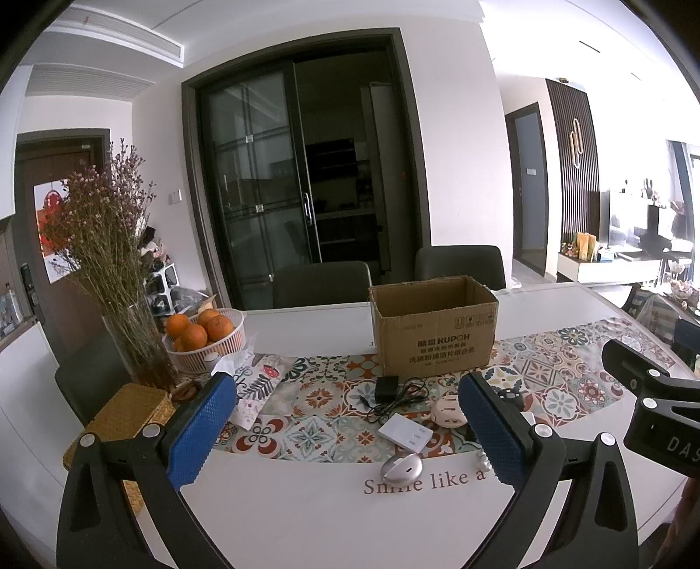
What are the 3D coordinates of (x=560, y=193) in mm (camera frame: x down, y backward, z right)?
(-1105, -2018, 2256)

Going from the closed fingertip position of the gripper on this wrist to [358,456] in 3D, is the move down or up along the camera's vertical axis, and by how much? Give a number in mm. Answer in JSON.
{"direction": "down", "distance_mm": 209}

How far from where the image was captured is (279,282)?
3.217 feet

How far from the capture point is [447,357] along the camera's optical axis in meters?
0.48

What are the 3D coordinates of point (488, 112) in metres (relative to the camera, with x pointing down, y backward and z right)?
(-1.171, -1.230, 0.894)

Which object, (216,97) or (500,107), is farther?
(216,97)

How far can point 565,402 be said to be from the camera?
13.69 inches

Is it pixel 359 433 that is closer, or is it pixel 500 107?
pixel 359 433

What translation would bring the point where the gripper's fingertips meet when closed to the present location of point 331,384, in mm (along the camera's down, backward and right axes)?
(143, -402, -31)

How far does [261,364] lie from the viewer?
0.52 m

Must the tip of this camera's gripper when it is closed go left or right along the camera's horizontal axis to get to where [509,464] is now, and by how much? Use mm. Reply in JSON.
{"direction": "right", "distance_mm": 51}

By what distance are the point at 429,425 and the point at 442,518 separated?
0.562 ft

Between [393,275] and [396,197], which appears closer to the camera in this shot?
[396,197]

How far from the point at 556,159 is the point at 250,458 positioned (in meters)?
3.30

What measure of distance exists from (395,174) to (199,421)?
1.84 meters

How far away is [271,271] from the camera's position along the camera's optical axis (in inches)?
74.97

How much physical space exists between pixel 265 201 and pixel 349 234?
1718 mm

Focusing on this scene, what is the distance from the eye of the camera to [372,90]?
143.6cm

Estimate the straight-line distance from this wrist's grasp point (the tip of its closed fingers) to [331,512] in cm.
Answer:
29.1

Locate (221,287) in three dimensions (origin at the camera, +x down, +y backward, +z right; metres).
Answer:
(-0.078, -1.876, -0.949)

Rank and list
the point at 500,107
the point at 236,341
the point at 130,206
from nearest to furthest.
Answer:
1. the point at 130,206
2. the point at 236,341
3. the point at 500,107

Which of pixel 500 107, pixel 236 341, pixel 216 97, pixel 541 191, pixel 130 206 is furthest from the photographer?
pixel 541 191

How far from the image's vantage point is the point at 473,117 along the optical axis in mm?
1258

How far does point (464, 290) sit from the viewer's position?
58.1cm

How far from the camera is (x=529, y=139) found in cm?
244.3

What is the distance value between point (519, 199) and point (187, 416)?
431.9cm

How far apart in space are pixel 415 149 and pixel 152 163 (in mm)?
1906
